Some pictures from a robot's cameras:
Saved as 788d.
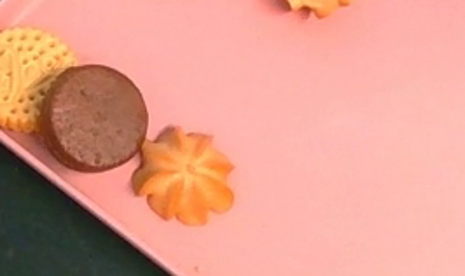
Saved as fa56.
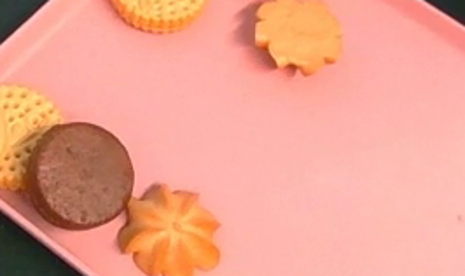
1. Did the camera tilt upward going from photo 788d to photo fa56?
yes
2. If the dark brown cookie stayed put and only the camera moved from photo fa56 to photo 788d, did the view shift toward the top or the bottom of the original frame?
the bottom
